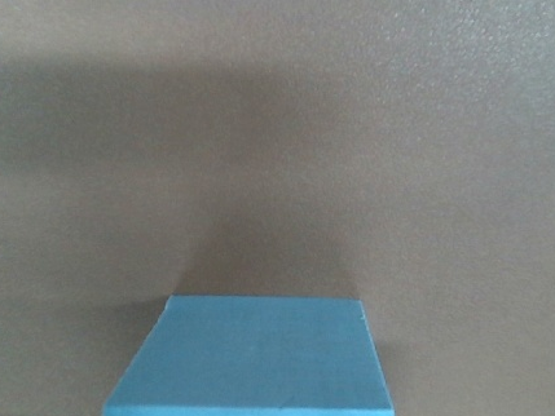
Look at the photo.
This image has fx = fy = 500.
Along the viewing direction, how far away is pixel <230, 61>, in cm? Answer: approximately 13.9 cm
Tell me by how much pixel <365, 291> is farther from the camera than pixel <195, 353>. In cm, please. Answer: approximately 3.3 cm
Guess how far pixel <432, 215> is from the lens. In cm, please. Answer: approximately 14.9 cm
Measure how far pixel <166, 145> and pixel <230, 61> are from each other. In cm, please. Answer: approximately 3.0 cm
Would you say pixel <20, 136> lies more than 10 cm from where the camera is? Answer: yes
Could you tell me how far apart pixel <195, 353> and pixel <84, 125> really are, in cm? Answer: approximately 7.2 cm
